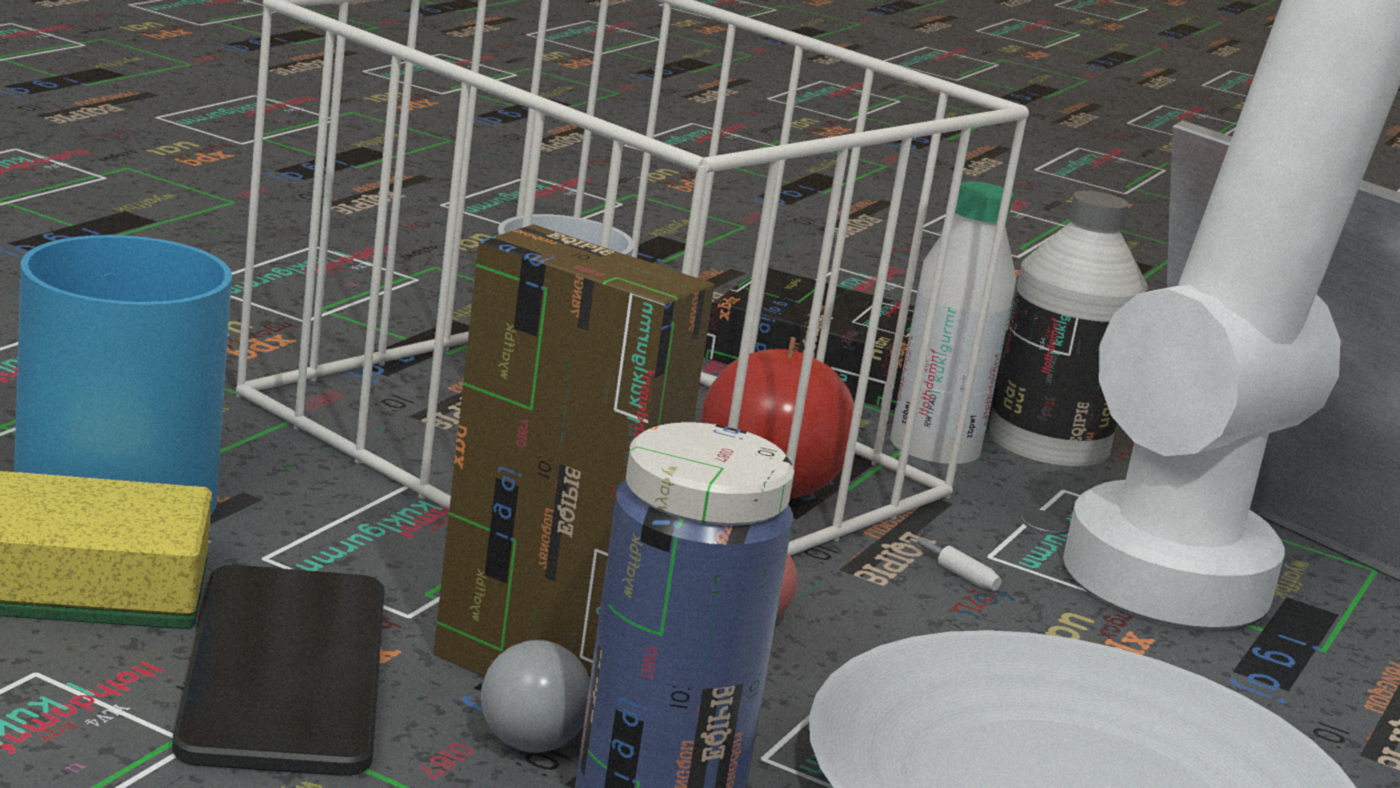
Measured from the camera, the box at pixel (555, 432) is 849 millimetres away.
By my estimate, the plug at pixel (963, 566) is 1049 millimetres from the camera.
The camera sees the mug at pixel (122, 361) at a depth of 935 millimetres.
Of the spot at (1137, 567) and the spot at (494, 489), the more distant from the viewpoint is the spot at (1137, 567).
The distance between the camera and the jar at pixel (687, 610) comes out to 761 millimetres.
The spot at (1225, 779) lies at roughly 895 millimetres from the camera.
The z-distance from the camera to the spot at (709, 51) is 2055 millimetres.
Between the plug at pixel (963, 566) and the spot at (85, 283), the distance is 430 millimetres.
